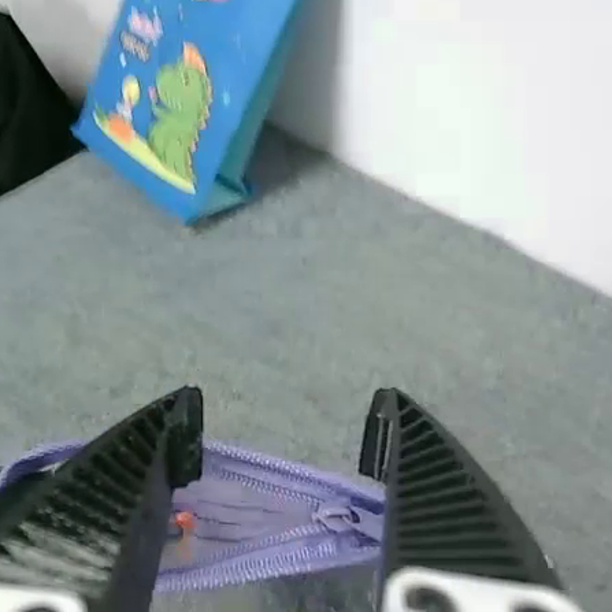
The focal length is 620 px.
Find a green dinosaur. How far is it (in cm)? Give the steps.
Pixel: (201, 78)
Endpoints: (172, 168), (188, 53)
Apparent size = √((188 − 172)² + (168 − 53)²) = 116 px
Physical size ≈ 9.9 cm
Distance from the camera = focal length × physical size ÷ apparent size = 620 × 9.9 ÷ 116 = 52.9 cm
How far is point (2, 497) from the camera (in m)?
0.191
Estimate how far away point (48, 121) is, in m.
0.727
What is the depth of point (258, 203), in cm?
55.7
